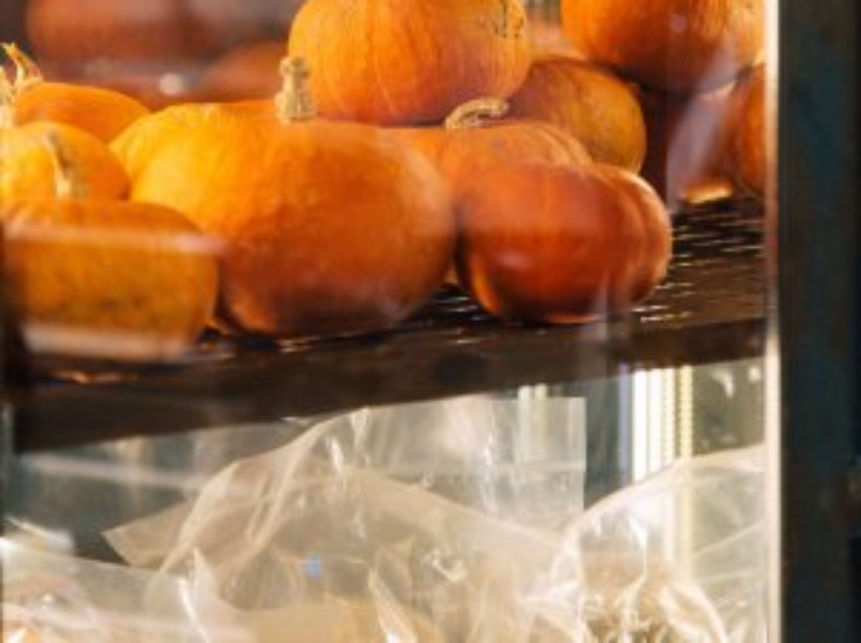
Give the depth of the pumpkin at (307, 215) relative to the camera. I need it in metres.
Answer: 2.35 m
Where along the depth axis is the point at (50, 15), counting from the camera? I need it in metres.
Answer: 2.49 m
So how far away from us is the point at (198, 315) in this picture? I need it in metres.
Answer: 2.32 m
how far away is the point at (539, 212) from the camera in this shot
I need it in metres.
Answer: 2.44 m
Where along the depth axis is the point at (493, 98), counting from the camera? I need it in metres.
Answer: 2.51 m
